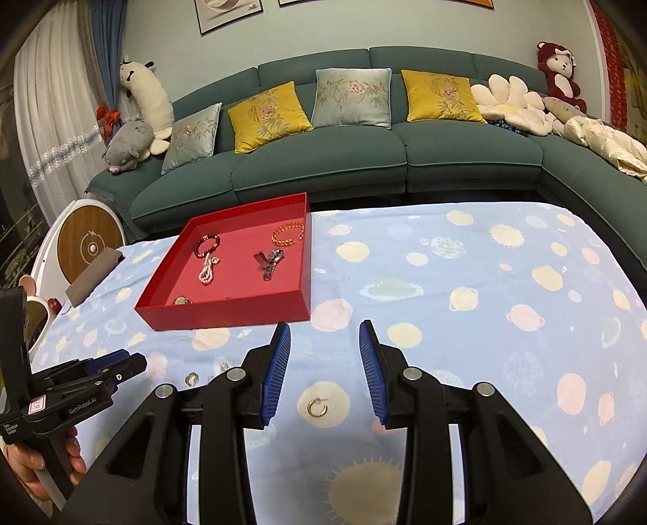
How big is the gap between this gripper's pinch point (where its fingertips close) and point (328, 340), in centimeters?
12.5

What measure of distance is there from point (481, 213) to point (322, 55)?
1421 mm

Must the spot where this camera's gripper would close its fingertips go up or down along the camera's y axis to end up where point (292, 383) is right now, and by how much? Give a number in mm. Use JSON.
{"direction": "down", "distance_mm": 78}

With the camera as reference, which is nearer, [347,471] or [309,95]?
[347,471]

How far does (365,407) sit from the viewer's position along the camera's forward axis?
184mm

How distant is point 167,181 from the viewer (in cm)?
105.8

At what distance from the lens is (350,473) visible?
0.459ft

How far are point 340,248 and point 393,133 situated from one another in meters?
0.810

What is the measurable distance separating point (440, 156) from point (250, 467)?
998 millimetres

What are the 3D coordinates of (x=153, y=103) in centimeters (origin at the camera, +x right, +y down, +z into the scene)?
(-126.9, -118.6, 124.7)

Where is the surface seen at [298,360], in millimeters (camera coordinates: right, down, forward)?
(-25, 98, 233)

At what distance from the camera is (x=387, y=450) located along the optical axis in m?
0.150

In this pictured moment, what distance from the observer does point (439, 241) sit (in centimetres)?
33.3

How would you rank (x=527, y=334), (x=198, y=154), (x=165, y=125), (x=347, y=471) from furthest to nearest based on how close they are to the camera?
1. (x=165, y=125)
2. (x=198, y=154)
3. (x=527, y=334)
4. (x=347, y=471)

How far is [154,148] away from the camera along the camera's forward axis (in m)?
1.199

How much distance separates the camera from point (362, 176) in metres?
0.884

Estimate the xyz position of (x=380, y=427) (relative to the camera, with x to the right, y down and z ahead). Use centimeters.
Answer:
(4.6, 13.6, 16.7)

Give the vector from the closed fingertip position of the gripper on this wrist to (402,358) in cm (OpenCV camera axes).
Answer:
(2.9, 0.1, -4.1)

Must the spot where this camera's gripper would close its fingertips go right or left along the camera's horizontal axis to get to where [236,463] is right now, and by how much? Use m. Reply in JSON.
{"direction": "left", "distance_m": 0.022}

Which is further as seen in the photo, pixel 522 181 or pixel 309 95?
pixel 309 95

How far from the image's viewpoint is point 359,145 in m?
0.872

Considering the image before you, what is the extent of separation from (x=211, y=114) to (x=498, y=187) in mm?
1584

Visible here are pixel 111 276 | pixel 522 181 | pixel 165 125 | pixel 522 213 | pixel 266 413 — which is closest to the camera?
pixel 266 413

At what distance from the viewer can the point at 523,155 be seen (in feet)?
2.377

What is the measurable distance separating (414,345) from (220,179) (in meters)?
1.002

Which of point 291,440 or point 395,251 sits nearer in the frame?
point 291,440

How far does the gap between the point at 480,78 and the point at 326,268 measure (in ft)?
5.537
